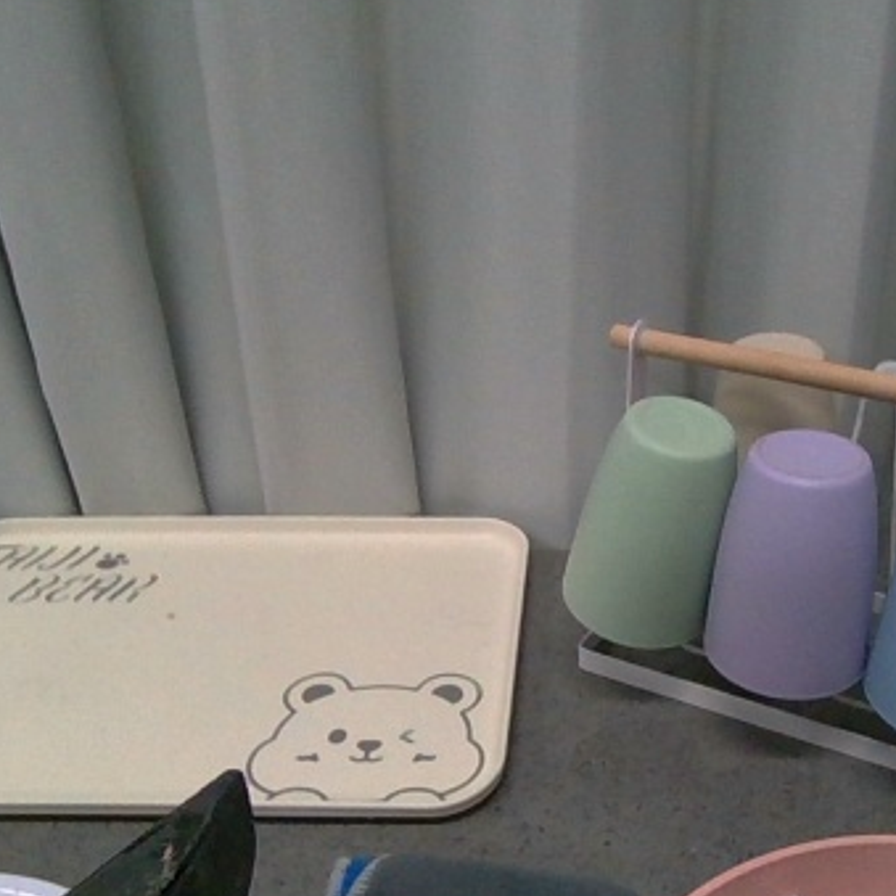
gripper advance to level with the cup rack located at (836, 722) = 33.8 centimetres.
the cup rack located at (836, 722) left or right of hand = Right.
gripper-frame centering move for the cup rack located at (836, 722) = Right by 12.0 centimetres and down by 26.1 centimetres.
